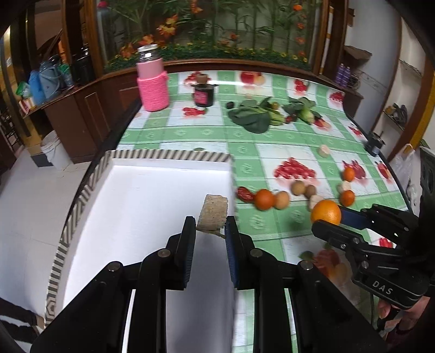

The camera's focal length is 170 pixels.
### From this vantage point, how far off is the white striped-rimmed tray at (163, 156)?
The depth is 27.0 cm.

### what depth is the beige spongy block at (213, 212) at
It's 11.4 cm away.

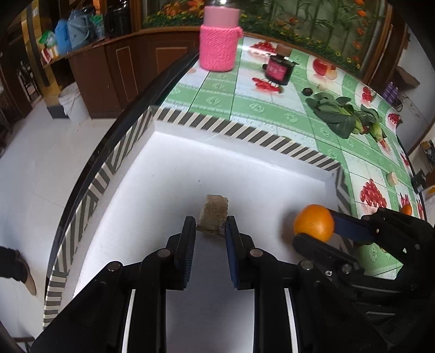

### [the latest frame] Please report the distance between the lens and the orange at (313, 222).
10.3 cm.

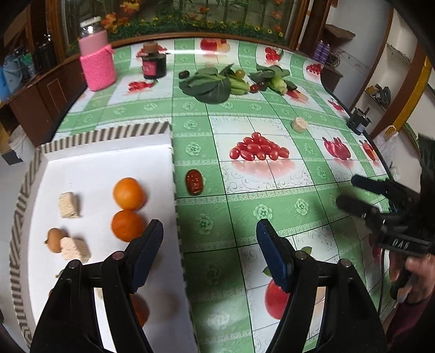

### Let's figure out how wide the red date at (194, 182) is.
Just about 1.9 cm.

